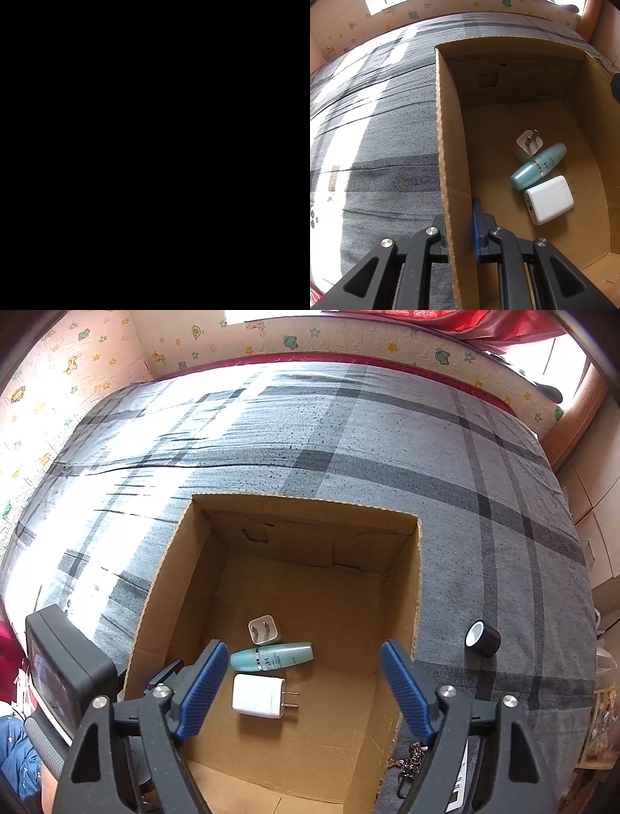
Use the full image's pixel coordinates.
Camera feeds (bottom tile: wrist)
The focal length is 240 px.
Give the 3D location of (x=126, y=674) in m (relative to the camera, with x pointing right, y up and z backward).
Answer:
(-0.150, -0.080, -0.147)

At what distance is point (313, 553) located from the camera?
263 mm

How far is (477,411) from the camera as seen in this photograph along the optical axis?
426 millimetres

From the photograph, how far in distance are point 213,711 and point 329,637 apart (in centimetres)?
16.1

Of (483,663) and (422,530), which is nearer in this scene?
(483,663)

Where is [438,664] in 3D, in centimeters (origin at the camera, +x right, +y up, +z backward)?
(15.2, -9.9, -23.2)

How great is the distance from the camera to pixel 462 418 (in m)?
0.411

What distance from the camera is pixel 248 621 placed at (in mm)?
270

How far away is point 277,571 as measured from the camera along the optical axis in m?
0.291

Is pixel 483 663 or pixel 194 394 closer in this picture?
pixel 483 663

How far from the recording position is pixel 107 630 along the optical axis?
10.70 inches

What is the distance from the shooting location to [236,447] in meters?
0.406

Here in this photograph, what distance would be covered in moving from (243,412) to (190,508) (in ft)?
1.348

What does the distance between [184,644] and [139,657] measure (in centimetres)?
6.5

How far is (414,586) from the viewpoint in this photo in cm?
16.5

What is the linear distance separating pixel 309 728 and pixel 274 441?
45.7 centimetres

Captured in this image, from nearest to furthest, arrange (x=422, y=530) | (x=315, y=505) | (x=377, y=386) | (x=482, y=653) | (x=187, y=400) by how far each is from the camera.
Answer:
(x=315, y=505)
(x=482, y=653)
(x=422, y=530)
(x=377, y=386)
(x=187, y=400)
